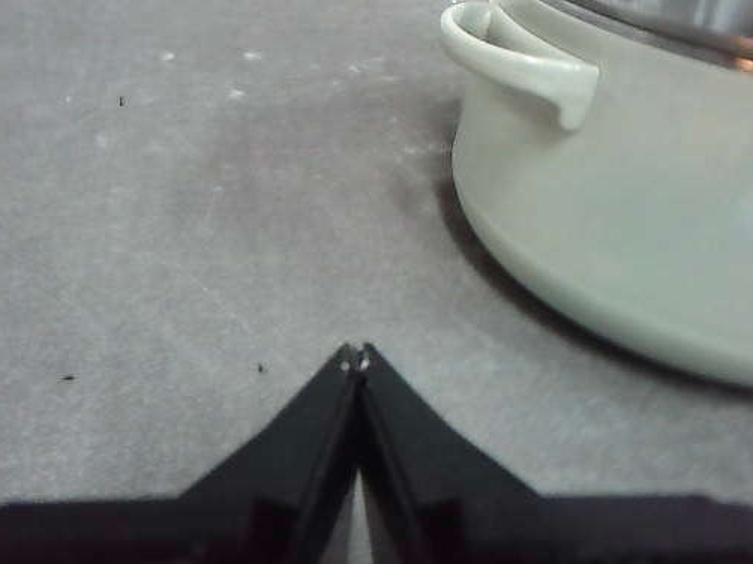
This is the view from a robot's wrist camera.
To get the tool pointing straight at the pot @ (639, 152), which way do I go and by how much (millimetres)? Return JSON. Positive means right and up. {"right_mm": 99, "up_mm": 13}
Forward distance along the approach axis, fingertips to the pot (millimetres)? Return JSON. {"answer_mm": 118}
